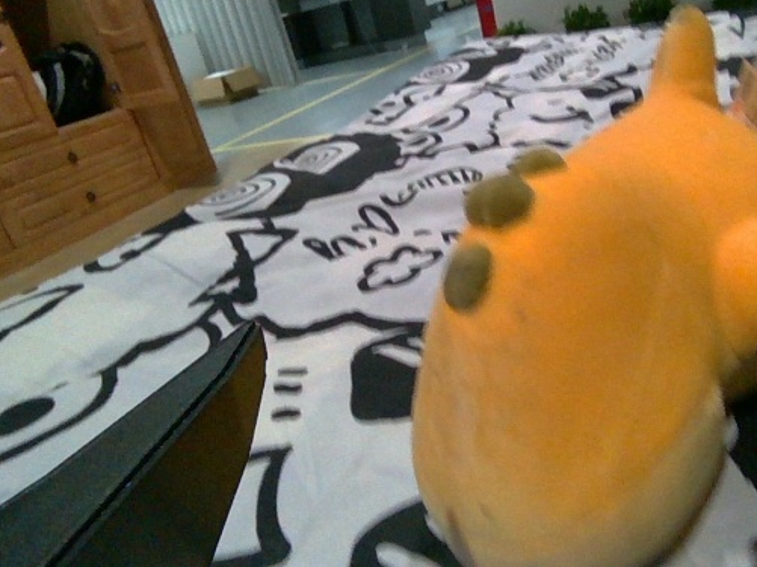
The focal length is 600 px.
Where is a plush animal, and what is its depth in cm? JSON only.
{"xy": [609, 340], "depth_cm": 17.0}
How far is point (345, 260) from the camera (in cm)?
47.2
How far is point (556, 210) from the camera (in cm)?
17.9
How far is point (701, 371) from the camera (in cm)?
18.1
